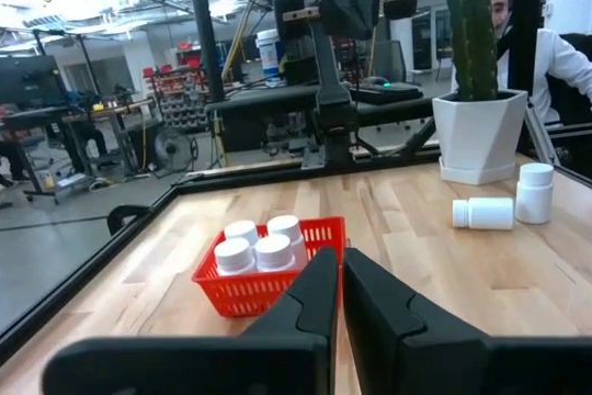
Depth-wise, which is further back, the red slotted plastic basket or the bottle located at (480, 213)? The bottle
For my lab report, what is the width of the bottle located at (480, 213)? 37 millimetres
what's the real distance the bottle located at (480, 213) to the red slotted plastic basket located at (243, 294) 293 millimetres
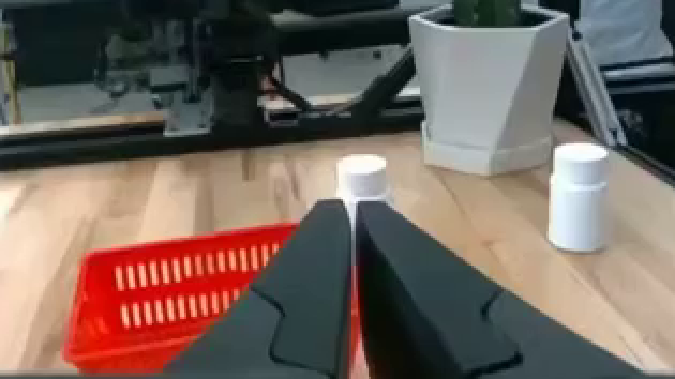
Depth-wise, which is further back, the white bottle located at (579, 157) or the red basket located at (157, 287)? The white bottle
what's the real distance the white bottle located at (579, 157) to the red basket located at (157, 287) 295 millimetres
